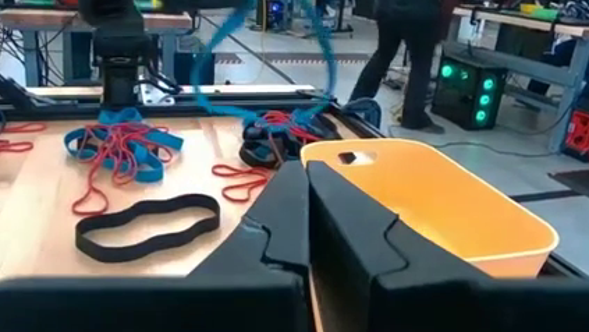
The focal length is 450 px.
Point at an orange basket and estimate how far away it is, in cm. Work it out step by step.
Location: (440, 197)
Endpoints: (344, 140), (543, 263)
Size in the image = sqrt((543 - 344)**2 + (263 - 140)**2) = 234 px
Real size ~ 21.1 cm
Distance = focal length * real size / size in the image = 450 * 21.1 / 234 = 40.6 cm
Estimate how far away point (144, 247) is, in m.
0.400
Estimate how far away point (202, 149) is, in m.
0.630
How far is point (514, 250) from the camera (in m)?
0.358
